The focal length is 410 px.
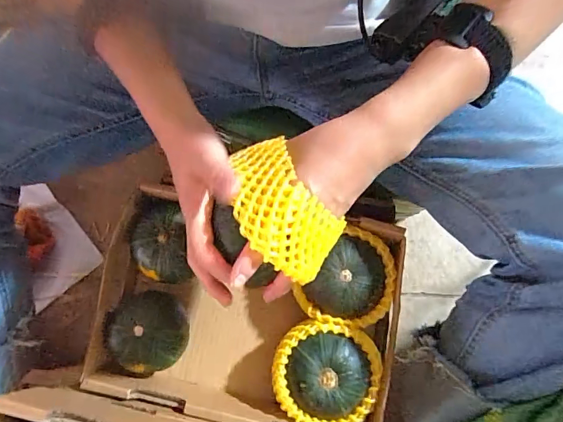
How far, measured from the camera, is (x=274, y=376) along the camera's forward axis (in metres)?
0.427

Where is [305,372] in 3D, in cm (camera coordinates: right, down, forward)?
(2.4, 16.5, 41.7)

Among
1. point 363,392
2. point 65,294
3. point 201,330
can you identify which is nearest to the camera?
point 363,392

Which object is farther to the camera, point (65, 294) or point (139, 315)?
point (65, 294)

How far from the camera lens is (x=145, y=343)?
429mm

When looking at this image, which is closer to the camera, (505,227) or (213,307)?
(505,227)

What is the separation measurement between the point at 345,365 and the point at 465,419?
12.6 cm

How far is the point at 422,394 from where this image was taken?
16.87 inches

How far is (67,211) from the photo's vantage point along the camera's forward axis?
2.189 ft

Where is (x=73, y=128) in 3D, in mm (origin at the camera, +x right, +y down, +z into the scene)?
(-219, -87, 427)

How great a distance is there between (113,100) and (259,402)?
1.222 feet

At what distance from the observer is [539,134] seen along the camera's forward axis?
1.141 ft

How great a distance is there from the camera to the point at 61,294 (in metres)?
0.634

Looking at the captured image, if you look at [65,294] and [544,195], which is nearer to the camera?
[544,195]

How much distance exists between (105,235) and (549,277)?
0.593m

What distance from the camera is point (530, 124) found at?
357 millimetres

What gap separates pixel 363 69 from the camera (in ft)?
1.352

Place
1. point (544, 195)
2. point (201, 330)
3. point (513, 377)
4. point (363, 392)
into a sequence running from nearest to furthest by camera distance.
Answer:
point (544, 195)
point (513, 377)
point (363, 392)
point (201, 330)

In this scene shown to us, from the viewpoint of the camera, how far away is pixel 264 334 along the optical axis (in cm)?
48.0

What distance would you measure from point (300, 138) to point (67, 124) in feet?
0.851

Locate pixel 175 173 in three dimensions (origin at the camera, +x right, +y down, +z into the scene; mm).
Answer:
(-88, -31, 338)

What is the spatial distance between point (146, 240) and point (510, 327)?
1.212 ft

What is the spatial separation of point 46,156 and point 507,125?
0.452m
